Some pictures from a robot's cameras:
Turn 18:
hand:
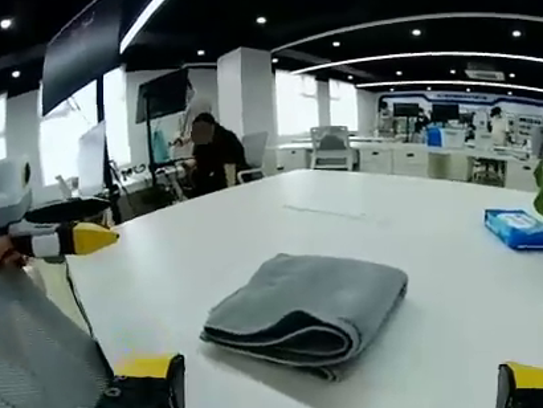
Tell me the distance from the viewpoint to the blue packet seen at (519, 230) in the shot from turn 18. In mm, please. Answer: about 360 mm
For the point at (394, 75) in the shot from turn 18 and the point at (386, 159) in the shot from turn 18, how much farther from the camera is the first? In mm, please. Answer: about 2854 mm
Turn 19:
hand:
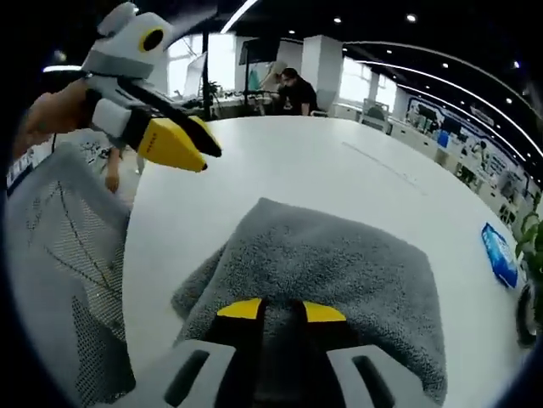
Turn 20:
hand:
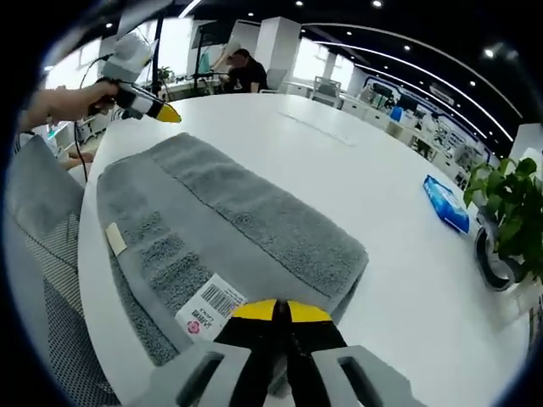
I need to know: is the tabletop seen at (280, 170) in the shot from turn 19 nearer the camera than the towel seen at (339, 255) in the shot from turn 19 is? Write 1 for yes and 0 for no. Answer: 0
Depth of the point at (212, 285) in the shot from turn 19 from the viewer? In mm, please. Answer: about 118 mm
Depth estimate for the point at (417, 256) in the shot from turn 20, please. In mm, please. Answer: about 185 mm
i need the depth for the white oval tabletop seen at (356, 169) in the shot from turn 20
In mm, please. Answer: about 324 mm
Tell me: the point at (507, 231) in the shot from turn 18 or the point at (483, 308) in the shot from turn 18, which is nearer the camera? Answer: the point at (483, 308) in the shot from turn 18
